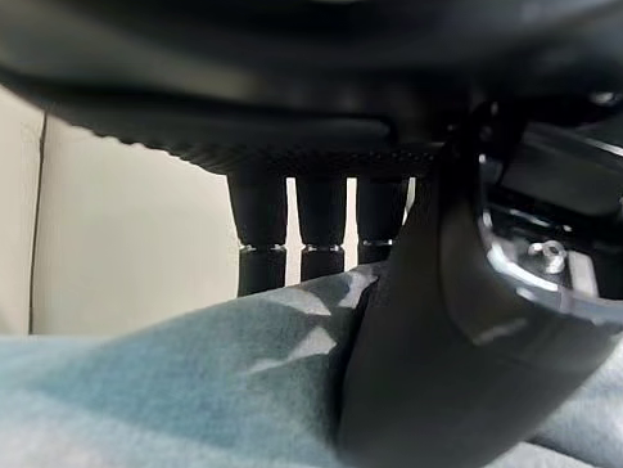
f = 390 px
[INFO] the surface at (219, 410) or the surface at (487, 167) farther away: The surface at (219, 410).
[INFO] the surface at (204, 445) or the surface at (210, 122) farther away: The surface at (204, 445).
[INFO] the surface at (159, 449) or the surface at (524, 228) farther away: The surface at (159, 449).
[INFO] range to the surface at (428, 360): 7.2 cm.
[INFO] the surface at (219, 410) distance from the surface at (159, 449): 1.3 cm.
